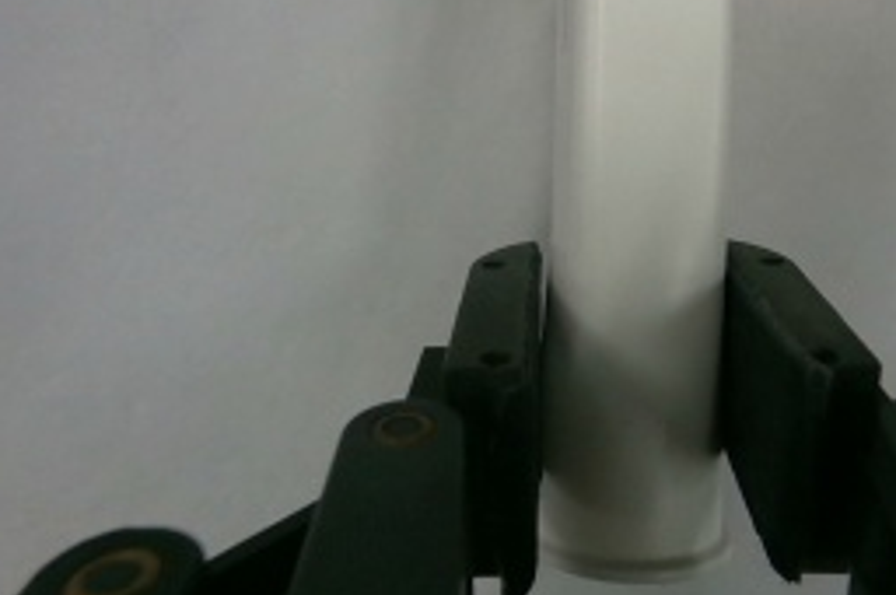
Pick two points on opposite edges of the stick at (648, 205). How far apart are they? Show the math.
Real size ≈ 1.8 cm
Edges: (552, 204), (720, 207)
Size in the image = √((720 − 552)² + (207 − 204)²) = 168 px
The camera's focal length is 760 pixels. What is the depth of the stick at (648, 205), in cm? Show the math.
Depth = focal length × real size / size in the image = 760 × 1.8 / 168 = 8.1 cm
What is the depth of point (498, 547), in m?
0.068
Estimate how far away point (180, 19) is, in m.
0.117
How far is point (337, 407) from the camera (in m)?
0.124
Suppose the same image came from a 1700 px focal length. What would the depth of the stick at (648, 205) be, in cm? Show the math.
Depth = focal length × real size / size in the image = 1700 × 1.8 / 168 = 18.2 cm
